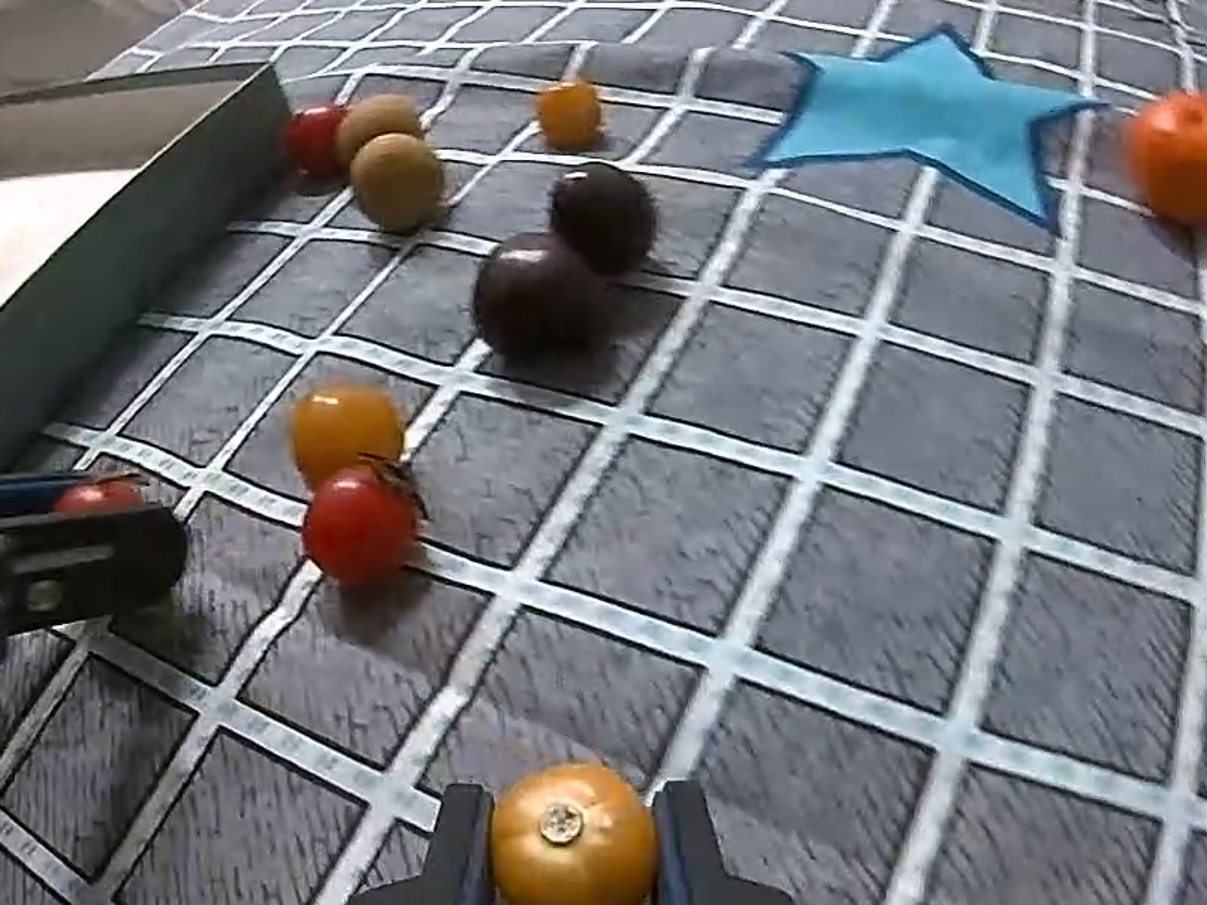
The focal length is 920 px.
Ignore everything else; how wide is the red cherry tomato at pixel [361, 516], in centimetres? 1.9
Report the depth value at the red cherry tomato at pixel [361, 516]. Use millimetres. 157
